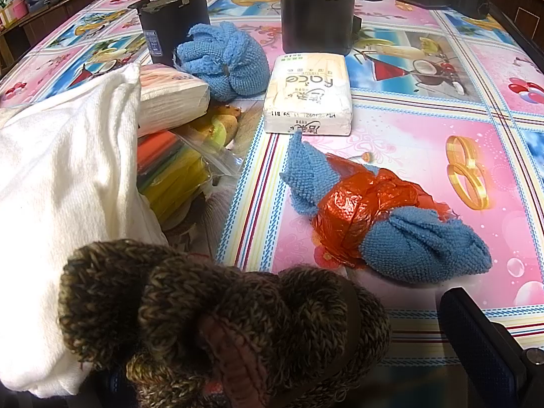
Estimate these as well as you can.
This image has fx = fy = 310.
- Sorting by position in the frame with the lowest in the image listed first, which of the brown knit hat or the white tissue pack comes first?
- the brown knit hat
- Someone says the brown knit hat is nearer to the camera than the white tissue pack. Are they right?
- yes
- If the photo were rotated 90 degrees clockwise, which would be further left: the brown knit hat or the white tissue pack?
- the brown knit hat
